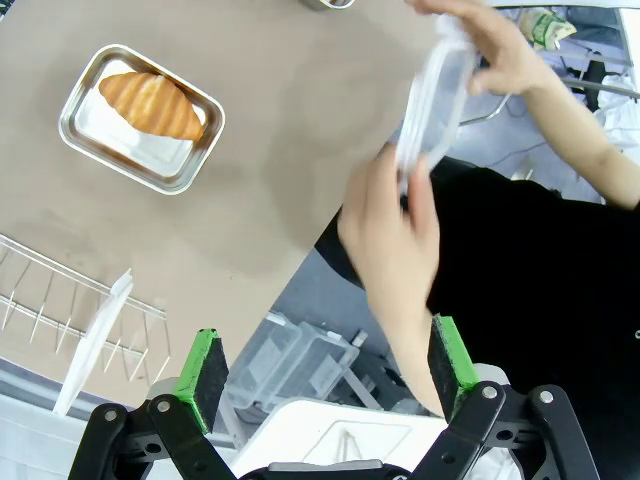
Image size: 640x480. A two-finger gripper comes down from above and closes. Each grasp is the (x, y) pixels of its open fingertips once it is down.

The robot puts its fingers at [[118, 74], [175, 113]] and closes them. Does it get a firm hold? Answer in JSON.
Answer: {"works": false, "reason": "too_narrow"}

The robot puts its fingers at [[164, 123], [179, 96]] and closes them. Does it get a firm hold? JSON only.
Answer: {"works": false, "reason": "too_narrow"}

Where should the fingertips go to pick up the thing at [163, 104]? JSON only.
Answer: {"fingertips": [[118, 118], [175, 70]]}

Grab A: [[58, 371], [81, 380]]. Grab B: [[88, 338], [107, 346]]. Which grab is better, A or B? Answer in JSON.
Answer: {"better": "A", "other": "finger_hits_object"}

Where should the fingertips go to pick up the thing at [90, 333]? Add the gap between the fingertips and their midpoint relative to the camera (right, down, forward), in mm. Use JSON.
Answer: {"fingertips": [[62, 353], [122, 373]], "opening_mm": 79, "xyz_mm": [-265, 136, 350]}

